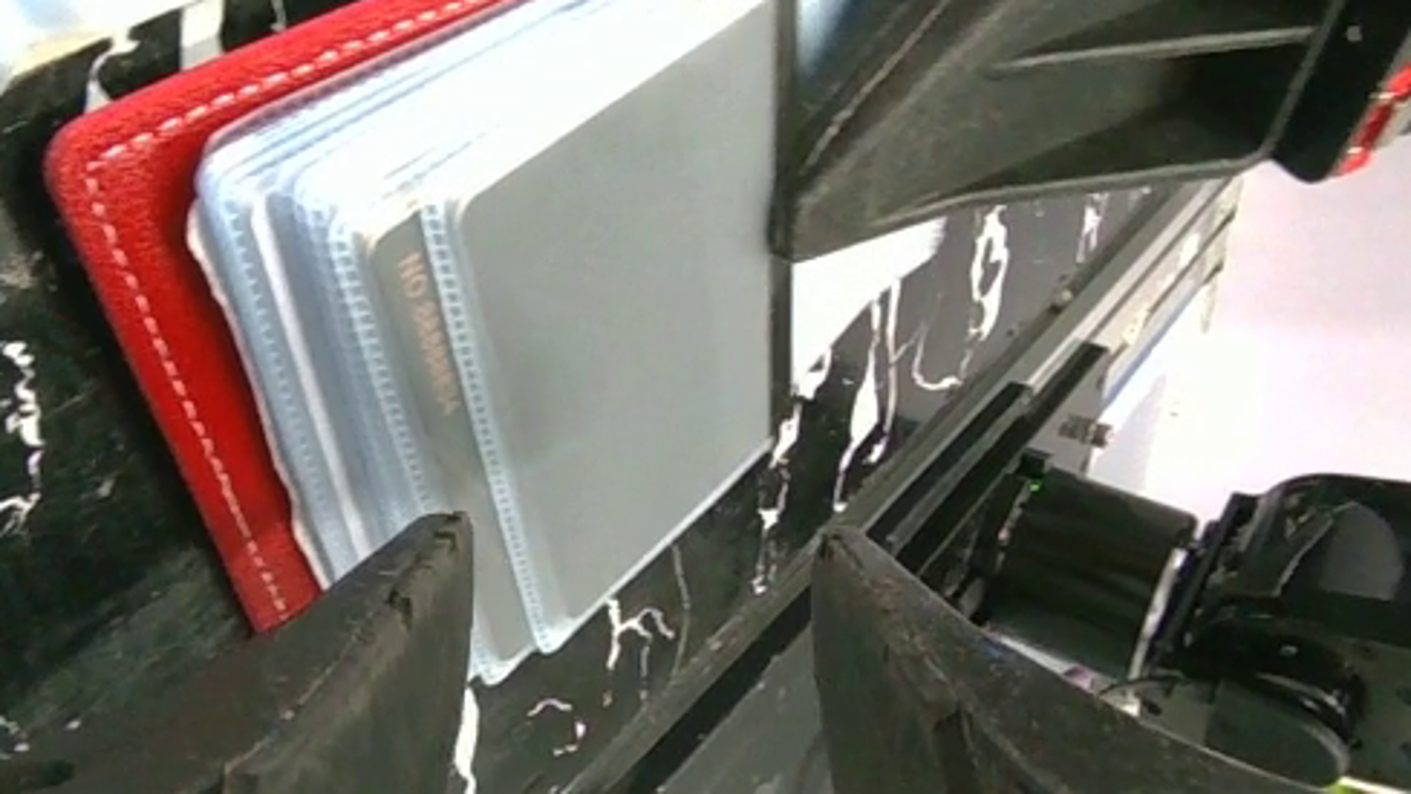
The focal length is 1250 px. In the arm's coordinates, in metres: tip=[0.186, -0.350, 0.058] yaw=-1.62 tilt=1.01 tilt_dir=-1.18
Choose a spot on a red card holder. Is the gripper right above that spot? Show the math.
Red card holder: pixel (131, 151)
Going straight down, the gripper lands at: (502, 494)
Offset right in the image ≈ -0.030 m
Offset up in the image ≈ 0.050 m
Image right, in the arm's axes = (cos(yaw), sin(yaw)) = (cos(-1.62), sin(-1.62)) = (-0.049, -0.999)
Image up, in the arm's axes = (-sin(yaw), cos(yaw)) = (0.999, -0.049)
Move = offset right · image right + offset up · image up = -0.030 · (-0.049, -0.999) + 0.050 · (0.999, -0.049) = (0.051, 0.028) m
Target = tip + move = (0.186, -0.350) + (0.051, 0.028) = (0.237, -0.322) m
Distance to move = √(0.051² + 0.028²) = 0.058 m
Lined up (within 0.02 m)? 0.058 ≥ 0.02, so no
